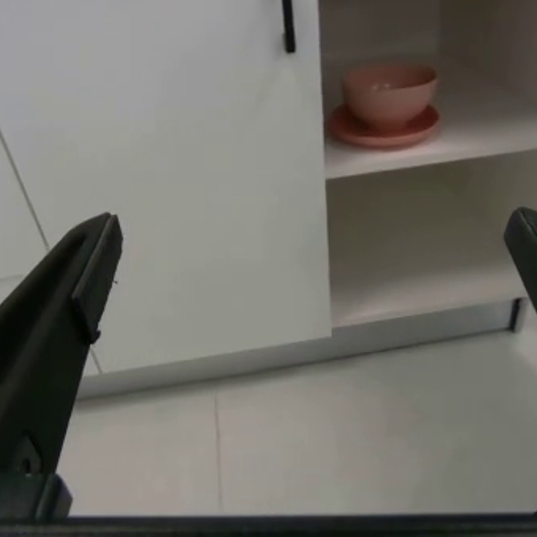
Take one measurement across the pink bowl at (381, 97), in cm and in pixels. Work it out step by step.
True size ≈ 12.9 cm
Edge pixels: (345, 97), (431, 97)
Size in pixels = 431 - 345 = 86 px
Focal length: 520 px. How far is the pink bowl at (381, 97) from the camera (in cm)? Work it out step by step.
Distance = focal length · true size / size in pixels = 520 · 12.9 / 86 = 78.0 cm
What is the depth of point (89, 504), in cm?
79.8
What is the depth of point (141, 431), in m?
0.894
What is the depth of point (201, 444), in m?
0.866
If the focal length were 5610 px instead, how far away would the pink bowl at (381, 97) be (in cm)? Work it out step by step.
Distance = focal length · true size / size in pixels = 5610 · 12.9 / 86 = 841.5 cm
